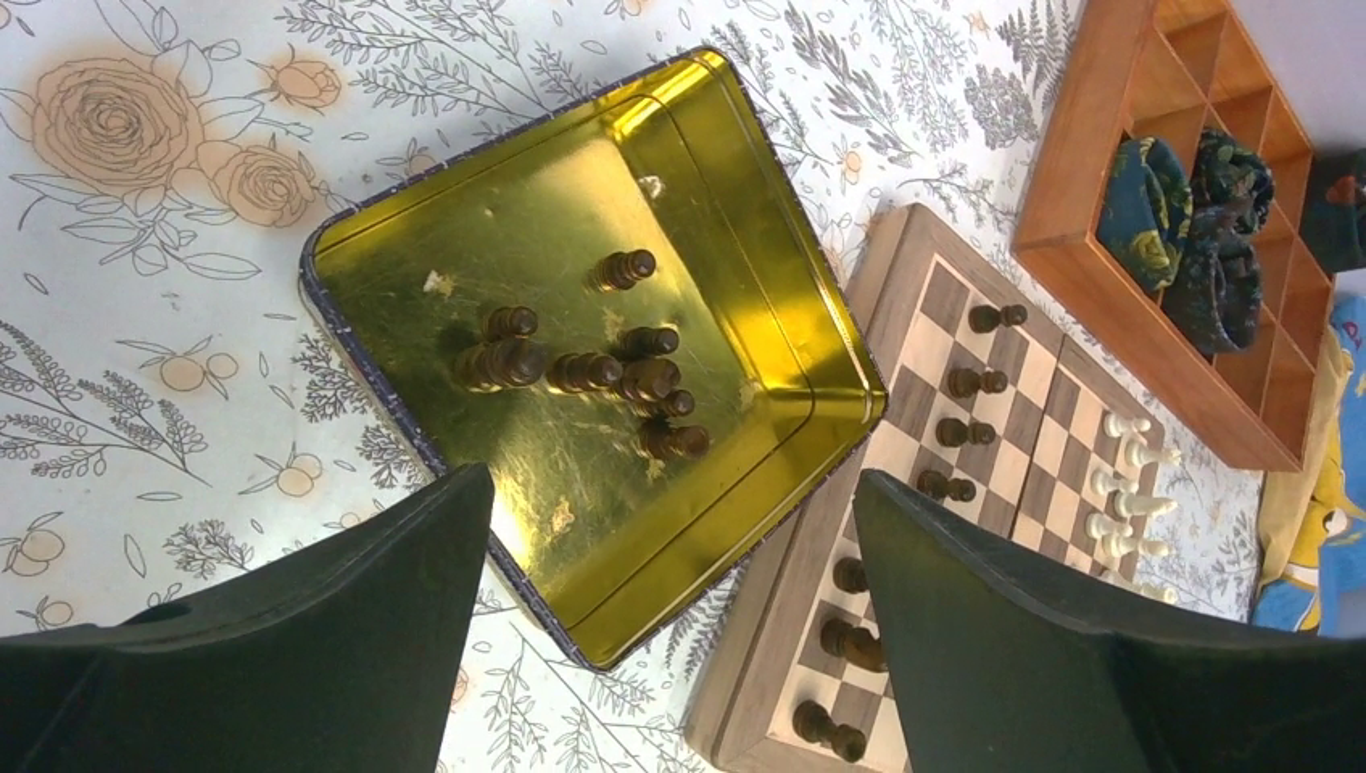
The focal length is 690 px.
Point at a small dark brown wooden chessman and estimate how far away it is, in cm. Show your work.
Position in the image: (988, 318)
Opposite edges: (968, 318), (1026, 318)
Apparent size = 1026 - 968 = 58 px
True size ≈ 2.9 cm
Depth = focal length × true size / apparent size = 690 × 2.9 / 58 = 34.5 cm
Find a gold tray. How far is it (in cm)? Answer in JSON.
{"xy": [646, 169], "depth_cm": 29.4}
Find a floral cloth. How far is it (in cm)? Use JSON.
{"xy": [1146, 210], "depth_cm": 38.8}
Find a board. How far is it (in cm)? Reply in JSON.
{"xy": [922, 281], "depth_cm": 35.6}
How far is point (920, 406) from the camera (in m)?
0.353
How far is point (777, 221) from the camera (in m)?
0.285
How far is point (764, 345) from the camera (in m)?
0.320
